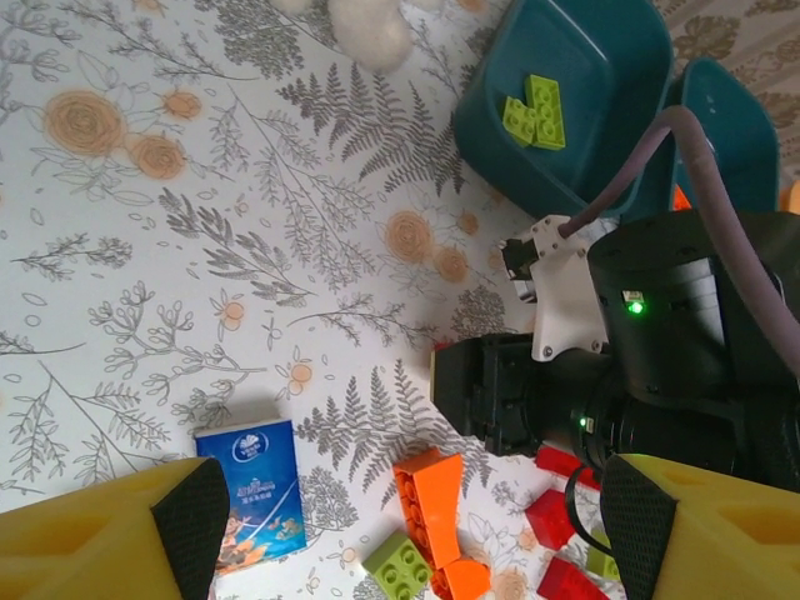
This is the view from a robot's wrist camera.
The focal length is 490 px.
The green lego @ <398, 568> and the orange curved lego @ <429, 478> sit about 5.9 cm from each other.
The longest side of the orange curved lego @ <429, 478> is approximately 7.0 cm.
